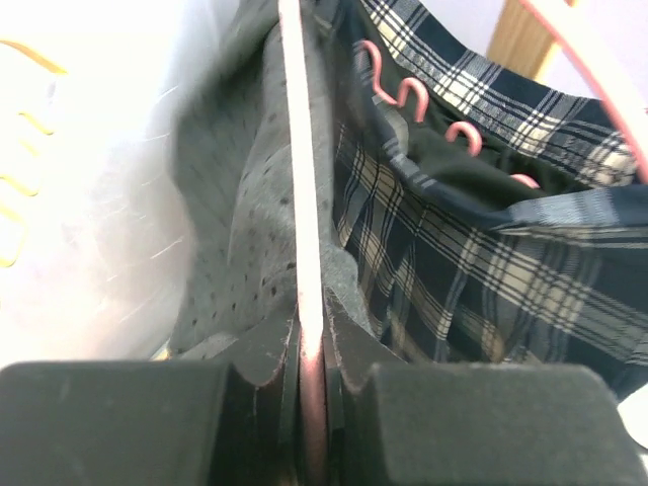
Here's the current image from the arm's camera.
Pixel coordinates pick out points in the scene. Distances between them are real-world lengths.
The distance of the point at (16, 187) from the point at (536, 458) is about 0.381 m.
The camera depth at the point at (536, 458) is 0.029 m.
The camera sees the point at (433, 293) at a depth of 0.322 m.
